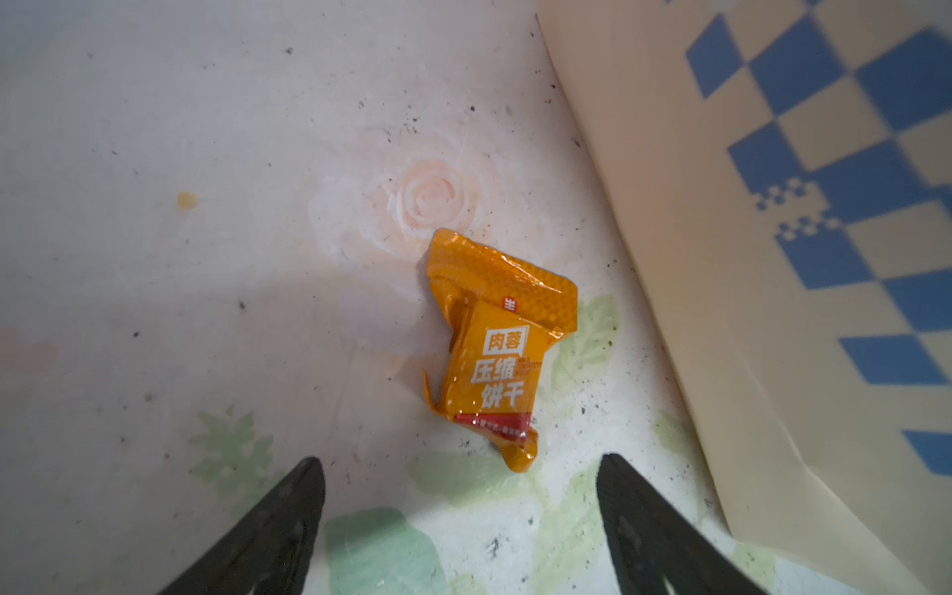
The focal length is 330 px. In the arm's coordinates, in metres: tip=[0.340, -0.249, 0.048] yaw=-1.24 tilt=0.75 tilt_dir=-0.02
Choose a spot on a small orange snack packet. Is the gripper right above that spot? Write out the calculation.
Small orange snack packet: at (494, 356)
Spot straight below the gripper: (432, 451)
Error right in the image ≈ 0.016 m
Error up in the image ≈ 0.032 m
Image right, in the arm's axes = (cos(yaw), sin(yaw)) = (cos(-1.24), sin(-1.24)) = (0.325, -0.946)
Image up, in the arm's axes = (-sin(yaw), cos(yaw)) = (0.946, 0.325)
Move = error right × image right + error up × image up = 0.016 × (0.325, -0.946) + 0.032 × (0.946, 0.325) = (0.035, -0.005) m
Goal = tip + move = (0.340, -0.249) + (0.035, -0.005) = (0.375, -0.254) m
Distance to move = √(0.035² + (-0.005)²) = 0.035 m
Lined up (within 0.02 m)? 0.035 ≥ 0.02, so no
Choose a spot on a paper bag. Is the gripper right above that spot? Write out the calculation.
Paper bag: at (772, 205)
Spot straight below the gripper: (432, 451)
Error right in the image ≈ 0.057 m
Error up in the image ≈ 0.062 m
Image right, in the arm's axes = (cos(yaw), sin(yaw)) = (cos(-1.24), sin(-1.24)) = (0.325, -0.946)
Image up, in the arm's axes = (-sin(yaw), cos(yaw)) = (0.946, 0.325)
Move = error right × image right + error up × image up = 0.057 × (0.325, -0.946) + 0.062 × (0.946, 0.325) = (0.077, -0.034) m
Goal = tip + move = (0.340, -0.249) + (0.077, -0.034) = (0.417, -0.283) m
Distance to move = √(0.077² + (-0.034)²) = 0.084 m
Lined up (within 0.02 m)? 0.084 ≥ 0.02, so no
